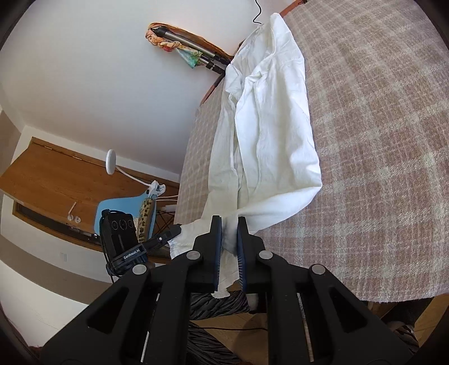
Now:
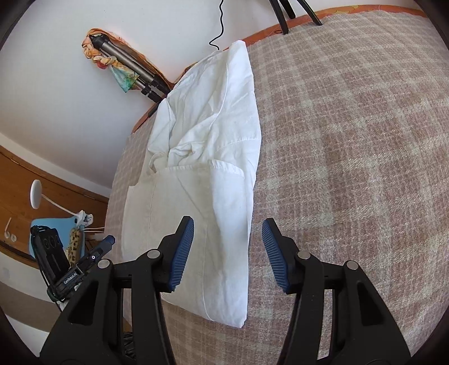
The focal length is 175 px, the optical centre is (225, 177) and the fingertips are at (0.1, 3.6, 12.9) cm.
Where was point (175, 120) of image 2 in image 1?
[242, 74]
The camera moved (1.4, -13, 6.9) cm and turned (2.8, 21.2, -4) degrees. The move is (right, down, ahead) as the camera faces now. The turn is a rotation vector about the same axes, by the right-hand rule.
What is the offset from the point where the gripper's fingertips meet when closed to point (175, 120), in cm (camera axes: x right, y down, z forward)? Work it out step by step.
In image 1: (242, 74)
Lens distortion: too large to triangulate
Depth by eye ≈ 30.0 cm
Right of the camera ≈ -9.2 cm
Down from the camera ≈ -10.4 cm
From the fingertips = (right, down, depth) - fingertips = (-9.2, -10.4, 30.0) - (0.1, 3.6, 12.9) = (-9.3, -14.0, 17.1) cm
Between the fingers? no
